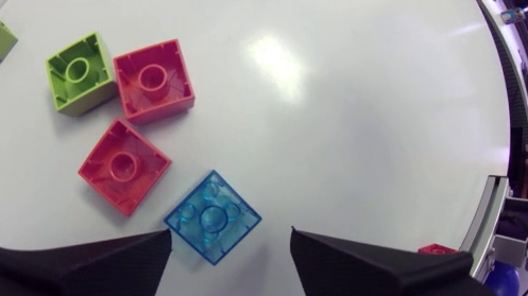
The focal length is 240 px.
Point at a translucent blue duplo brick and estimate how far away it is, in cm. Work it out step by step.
Position in the image: (213, 219)
Edges: (188, 194), (237, 243)
Apparent span = √((237 - 188)² + (243 - 194)²) = 69 px
Physical span ≈ 3.1 cm
Depth = focal length · physical span / apparent span = 240 · 3.1 / 69 = 10.8 cm
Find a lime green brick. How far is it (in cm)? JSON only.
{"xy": [81, 72], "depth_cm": 9.8}
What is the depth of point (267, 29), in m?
0.127
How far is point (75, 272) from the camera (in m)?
0.043
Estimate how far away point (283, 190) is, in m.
0.133
